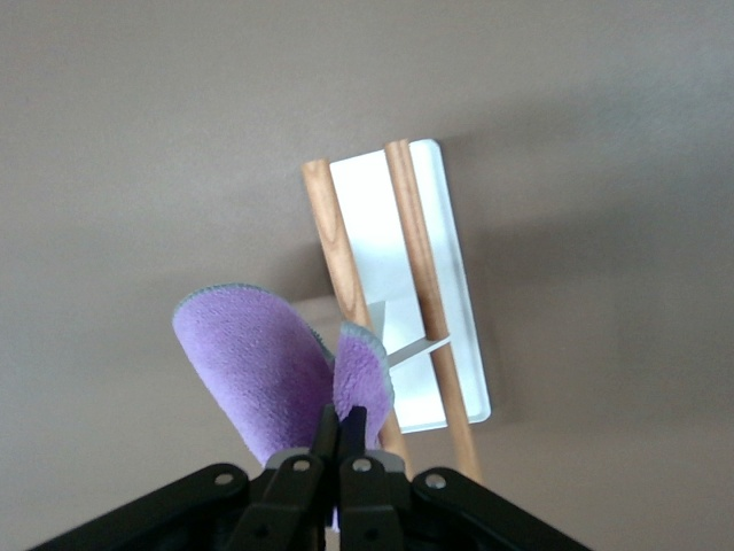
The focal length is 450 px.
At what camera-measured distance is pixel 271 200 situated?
1.181ft

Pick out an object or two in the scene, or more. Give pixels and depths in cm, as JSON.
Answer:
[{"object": "lilac towel", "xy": [258, 372], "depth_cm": 17.9}]

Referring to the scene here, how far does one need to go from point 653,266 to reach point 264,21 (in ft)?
1.148

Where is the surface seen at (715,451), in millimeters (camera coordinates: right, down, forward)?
(297, 148, 380)

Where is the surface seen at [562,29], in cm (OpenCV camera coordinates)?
(13.4, -17.5, 30.8)

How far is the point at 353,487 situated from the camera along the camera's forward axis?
11.0 centimetres

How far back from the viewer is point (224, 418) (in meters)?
0.420

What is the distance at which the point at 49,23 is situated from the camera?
0.340 metres

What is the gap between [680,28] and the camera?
0.987 ft

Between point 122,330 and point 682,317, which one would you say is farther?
point 122,330

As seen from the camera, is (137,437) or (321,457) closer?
(321,457)

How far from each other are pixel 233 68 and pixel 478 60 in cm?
18.3

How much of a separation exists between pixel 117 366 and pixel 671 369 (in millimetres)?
491

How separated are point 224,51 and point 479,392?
1.113 ft

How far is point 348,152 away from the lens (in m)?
0.344

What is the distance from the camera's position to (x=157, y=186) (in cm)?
36.6

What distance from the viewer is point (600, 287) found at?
0.353 m

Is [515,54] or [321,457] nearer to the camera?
[321,457]
